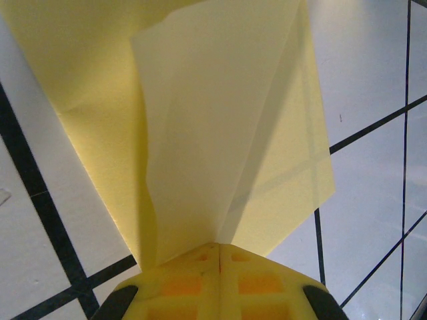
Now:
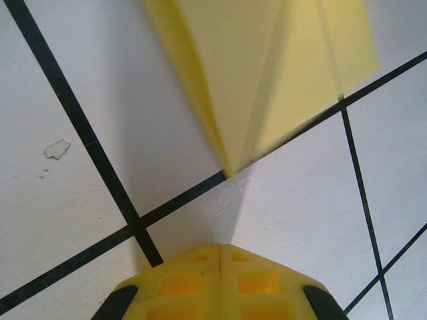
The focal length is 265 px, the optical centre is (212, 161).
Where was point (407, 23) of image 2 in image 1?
[375, 90]
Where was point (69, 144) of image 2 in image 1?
[9, 194]
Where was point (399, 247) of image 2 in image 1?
[345, 296]
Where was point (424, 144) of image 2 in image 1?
[377, 200]
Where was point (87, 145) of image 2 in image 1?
[33, 195]
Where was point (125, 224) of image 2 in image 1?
[68, 285]
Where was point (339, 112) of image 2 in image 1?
[308, 168]
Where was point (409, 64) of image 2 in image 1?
[373, 126]
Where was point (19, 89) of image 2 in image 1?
out of view
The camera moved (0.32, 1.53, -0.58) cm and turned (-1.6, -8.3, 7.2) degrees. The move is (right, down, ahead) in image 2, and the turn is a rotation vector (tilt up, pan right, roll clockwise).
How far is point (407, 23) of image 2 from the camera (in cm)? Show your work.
In image 1: (375, 90)
Lens distortion: small
With the camera's turn undone = (375, 90) rotated by (1.6, 8.3, -7.2) degrees = (423, 49)
Parallax in y = 49 − 23 = 26 px
Pixels from centre = 49 − 161 = -112 px
Depth = (focal length × move down − pixels from centre × move ahead) ÷ parallax = (265 × 1.53 − (-112) × (-0.58)) ÷ 26 = (405.45 − 64.96) ÷ 26 = 340.49 ÷ 26 = 13.1 cm
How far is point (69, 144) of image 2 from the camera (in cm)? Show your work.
In image 1: (9, 194)
Lens distortion: small
With the camera's turn undone = (9, 194) rotated by (1.6, 8.3, -7.2) degrees = (69, 204)
Parallax in y = 204 − 144 = 60 px
Pixels from centre = 204 − 161 = 43 px
Depth = (focal length × move down − pixels from centre × move ahead) ÷ parallax = (265 × 1.53 − 43 × (-0.58)) ÷ 60 = (405.45 − (-24.94)) ÷ 60 = 430.39 ÷ 60 = 7.2 cm
